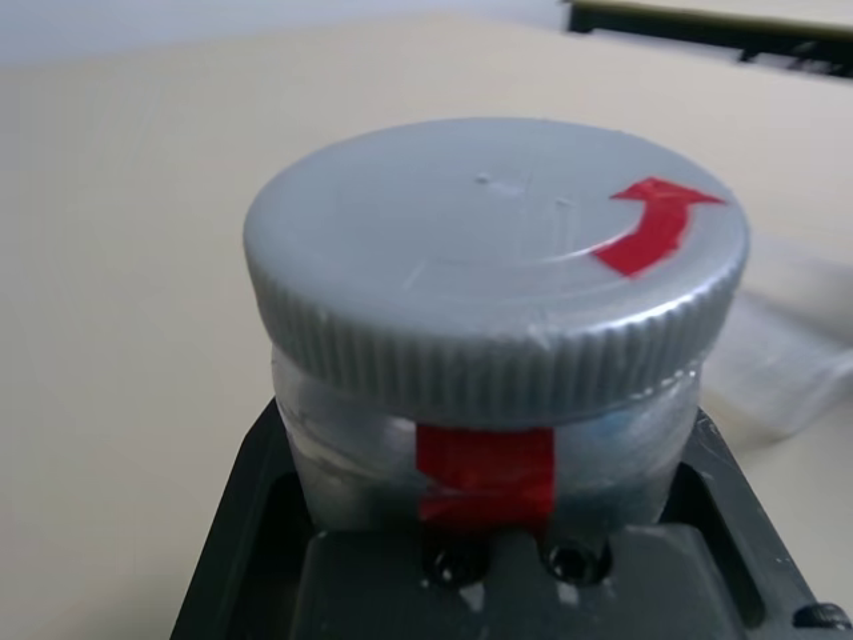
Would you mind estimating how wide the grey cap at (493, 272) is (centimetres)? 5.7 centimetres
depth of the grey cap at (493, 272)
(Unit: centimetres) 5.7 centimetres
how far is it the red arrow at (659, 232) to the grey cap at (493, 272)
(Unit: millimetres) 22 millimetres
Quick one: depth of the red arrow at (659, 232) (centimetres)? 6.3 centimetres
